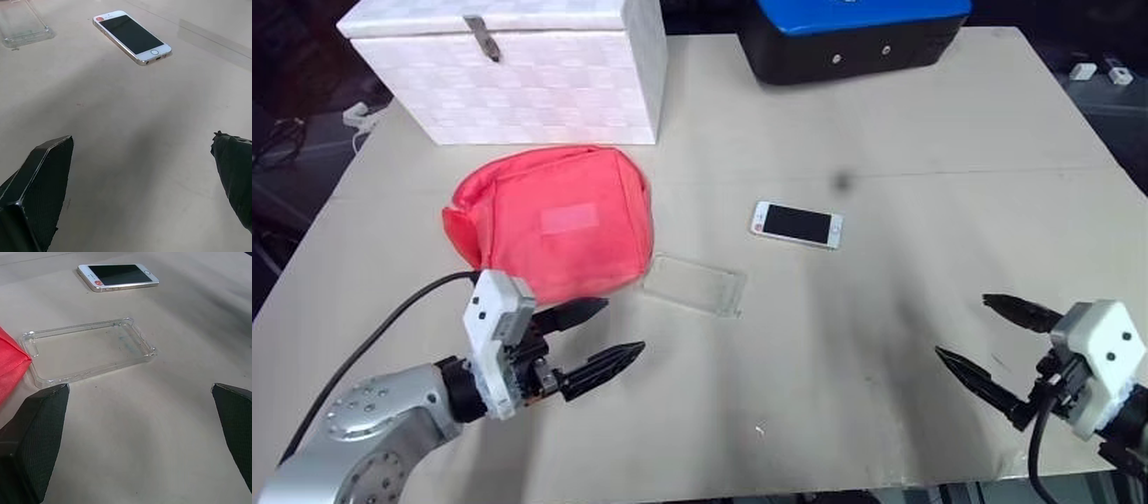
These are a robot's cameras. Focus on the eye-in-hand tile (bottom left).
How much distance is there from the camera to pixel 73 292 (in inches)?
9.97

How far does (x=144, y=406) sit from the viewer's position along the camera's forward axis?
17.7 cm

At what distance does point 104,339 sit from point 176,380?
85mm

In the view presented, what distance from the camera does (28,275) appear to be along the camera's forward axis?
249mm

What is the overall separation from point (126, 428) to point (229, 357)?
171 millimetres

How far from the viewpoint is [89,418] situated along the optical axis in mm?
157

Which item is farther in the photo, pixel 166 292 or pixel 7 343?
pixel 166 292

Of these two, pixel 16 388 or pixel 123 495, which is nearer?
pixel 123 495

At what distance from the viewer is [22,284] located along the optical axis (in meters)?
0.23

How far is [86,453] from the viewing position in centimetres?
13.8

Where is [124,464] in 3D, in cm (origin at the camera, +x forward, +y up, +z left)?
(14.1, -5.9, 0.1)

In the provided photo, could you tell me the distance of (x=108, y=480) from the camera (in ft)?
0.43

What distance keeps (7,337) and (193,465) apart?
16.4cm

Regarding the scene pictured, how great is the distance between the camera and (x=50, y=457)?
75 millimetres

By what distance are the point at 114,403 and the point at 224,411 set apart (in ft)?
0.31

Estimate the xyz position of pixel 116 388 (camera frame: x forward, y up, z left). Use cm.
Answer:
(18.1, -0.9, 0.9)

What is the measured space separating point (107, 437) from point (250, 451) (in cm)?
9.9

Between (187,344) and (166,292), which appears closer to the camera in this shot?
(187,344)

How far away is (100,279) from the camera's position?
0.917 feet

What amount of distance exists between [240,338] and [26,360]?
0.906 ft

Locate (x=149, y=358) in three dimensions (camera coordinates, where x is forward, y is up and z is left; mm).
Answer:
(217, 20, -25)

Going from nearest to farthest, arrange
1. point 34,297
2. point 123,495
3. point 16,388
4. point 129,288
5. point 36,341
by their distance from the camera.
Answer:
1. point 123,495
2. point 16,388
3. point 36,341
4. point 34,297
5. point 129,288

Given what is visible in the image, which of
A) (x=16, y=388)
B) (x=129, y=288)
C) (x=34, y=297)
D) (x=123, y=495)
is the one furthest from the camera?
(x=129, y=288)
